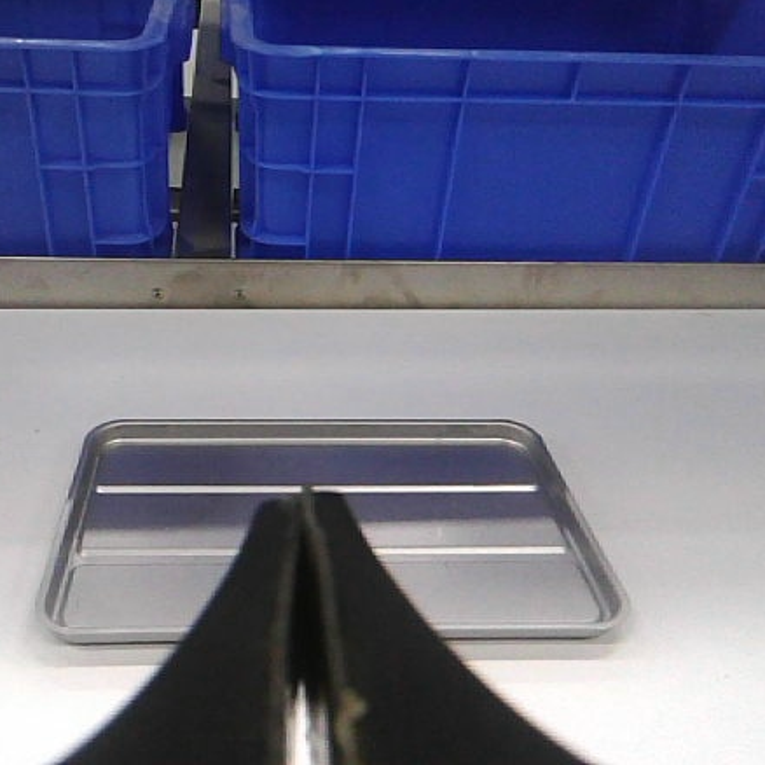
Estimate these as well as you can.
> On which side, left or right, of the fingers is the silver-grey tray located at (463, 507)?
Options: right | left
right
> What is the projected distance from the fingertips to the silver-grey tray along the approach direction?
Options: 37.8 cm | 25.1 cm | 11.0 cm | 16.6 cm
25.1 cm
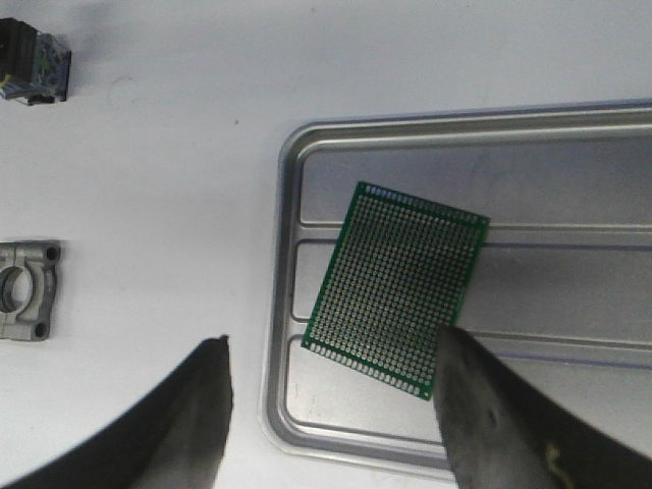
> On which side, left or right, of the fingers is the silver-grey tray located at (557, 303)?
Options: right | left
right
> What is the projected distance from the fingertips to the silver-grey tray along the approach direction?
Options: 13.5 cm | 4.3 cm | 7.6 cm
7.6 cm
